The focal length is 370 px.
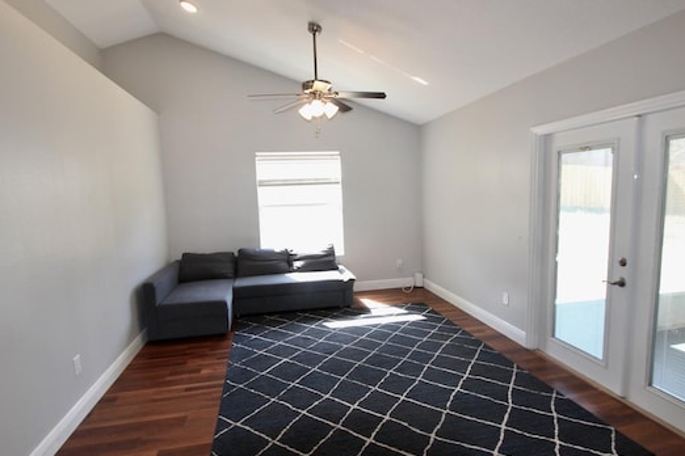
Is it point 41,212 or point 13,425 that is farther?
point 41,212

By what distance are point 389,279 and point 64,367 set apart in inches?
167

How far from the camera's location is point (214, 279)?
16.2 ft

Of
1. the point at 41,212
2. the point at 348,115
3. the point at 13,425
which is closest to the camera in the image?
the point at 13,425

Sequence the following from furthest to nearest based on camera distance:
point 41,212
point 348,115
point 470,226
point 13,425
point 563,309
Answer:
1. point 348,115
2. point 470,226
3. point 563,309
4. point 41,212
5. point 13,425

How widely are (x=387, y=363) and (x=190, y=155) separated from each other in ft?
12.4

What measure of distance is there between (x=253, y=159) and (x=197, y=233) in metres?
1.31

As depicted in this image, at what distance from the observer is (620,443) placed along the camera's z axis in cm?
218

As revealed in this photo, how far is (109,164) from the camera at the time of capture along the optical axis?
3.38 meters

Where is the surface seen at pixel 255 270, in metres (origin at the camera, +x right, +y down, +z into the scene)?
(-1.18, 0.58, 5.11)

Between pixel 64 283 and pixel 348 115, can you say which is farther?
pixel 348 115

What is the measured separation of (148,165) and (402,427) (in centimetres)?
397

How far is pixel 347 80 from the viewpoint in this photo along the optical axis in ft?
15.0

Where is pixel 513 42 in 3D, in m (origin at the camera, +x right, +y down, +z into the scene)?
(1.29, -1.40, 2.82)

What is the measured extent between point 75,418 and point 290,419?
145 centimetres

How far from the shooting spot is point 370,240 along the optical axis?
5.75 m

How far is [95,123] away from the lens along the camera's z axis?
10.3 ft

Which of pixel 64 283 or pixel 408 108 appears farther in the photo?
pixel 408 108

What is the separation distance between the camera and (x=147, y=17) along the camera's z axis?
4.41m

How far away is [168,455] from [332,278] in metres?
2.87

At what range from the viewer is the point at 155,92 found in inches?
195

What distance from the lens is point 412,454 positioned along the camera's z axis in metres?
2.17

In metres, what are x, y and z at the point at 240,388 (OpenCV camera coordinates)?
(-0.81, 1.28, 2.97)
